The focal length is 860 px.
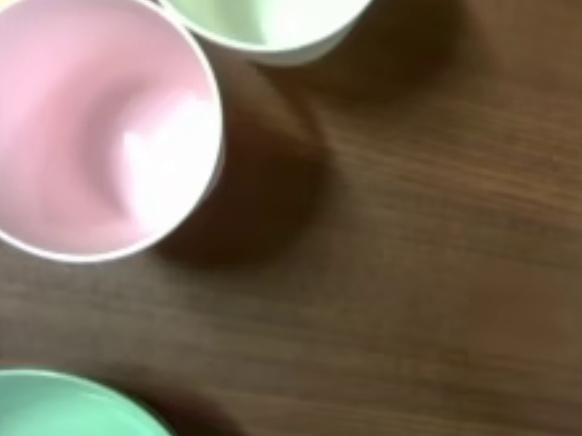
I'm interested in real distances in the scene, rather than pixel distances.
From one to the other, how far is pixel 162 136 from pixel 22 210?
70 mm

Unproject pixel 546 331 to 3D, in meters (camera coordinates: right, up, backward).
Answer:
(0.100, -0.045, -0.325)

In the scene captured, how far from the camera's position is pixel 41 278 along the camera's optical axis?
33.9 centimetres

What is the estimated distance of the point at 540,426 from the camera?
12.79 inches

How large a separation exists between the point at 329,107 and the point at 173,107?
0.187ft

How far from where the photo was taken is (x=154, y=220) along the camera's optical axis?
1.097 ft

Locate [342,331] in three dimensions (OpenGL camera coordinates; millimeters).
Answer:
(21, -44, -331)

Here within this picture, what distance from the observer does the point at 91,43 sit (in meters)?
0.296

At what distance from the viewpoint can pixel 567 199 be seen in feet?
1.068

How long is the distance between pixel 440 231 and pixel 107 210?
12.2 centimetres

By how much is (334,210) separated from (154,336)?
82 mm

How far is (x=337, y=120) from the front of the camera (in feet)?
1.091

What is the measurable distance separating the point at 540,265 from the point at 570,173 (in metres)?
0.038

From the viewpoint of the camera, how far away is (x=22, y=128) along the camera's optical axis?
299 mm

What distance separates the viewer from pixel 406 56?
1.085 feet

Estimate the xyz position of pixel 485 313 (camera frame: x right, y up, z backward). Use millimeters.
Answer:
(76, -37, -327)

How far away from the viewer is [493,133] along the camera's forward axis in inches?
12.91
